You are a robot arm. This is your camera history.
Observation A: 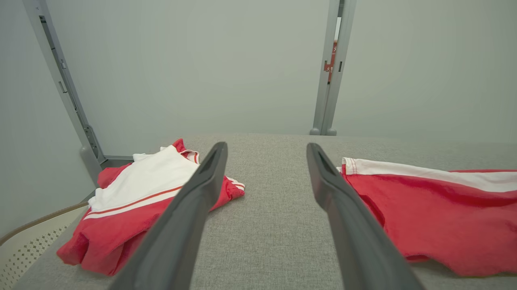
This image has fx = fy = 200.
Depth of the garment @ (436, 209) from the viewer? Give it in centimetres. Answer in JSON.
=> {"value_cm": 23.8}
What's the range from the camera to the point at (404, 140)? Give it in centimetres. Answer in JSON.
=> {"value_cm": 44.7}
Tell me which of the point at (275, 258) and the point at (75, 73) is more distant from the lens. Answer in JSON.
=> {"value": "point at (75, 73)"}
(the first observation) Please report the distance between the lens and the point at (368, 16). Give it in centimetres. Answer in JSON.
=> {"value_cm": 61.6}
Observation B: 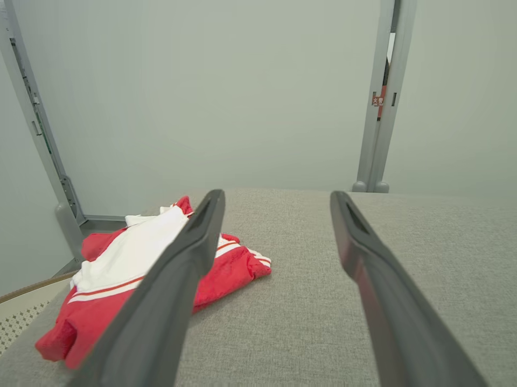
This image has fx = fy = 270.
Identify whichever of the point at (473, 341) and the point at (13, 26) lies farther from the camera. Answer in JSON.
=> {"value": "point at (13, 26)"}
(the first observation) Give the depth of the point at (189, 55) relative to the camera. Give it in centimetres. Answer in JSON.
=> {"value_cm": 68.7}
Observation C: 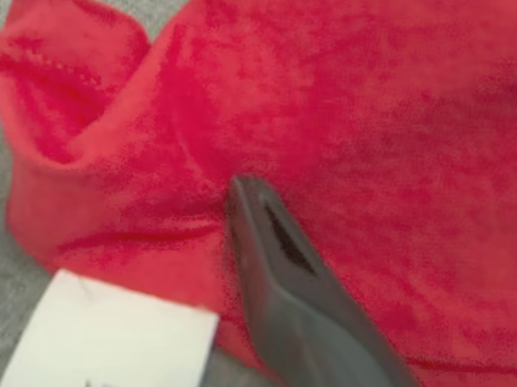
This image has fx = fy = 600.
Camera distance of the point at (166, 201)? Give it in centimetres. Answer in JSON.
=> {"value_cm": 10.1}
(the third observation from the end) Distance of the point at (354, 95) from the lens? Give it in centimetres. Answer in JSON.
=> {"value_cm": 73.5}
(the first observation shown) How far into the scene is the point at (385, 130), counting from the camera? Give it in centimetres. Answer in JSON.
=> {"value_cm": 79.0}
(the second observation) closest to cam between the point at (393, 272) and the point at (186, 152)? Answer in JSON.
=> {"value": "point at (393, 272)"}
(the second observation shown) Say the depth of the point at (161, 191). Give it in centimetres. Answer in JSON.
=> {"value_cm": 87.6}
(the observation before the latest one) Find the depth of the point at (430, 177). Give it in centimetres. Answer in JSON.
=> {"value_cm": 74.5}
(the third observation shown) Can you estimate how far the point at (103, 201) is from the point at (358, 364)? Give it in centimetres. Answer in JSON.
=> {"value_cm": 4.5}
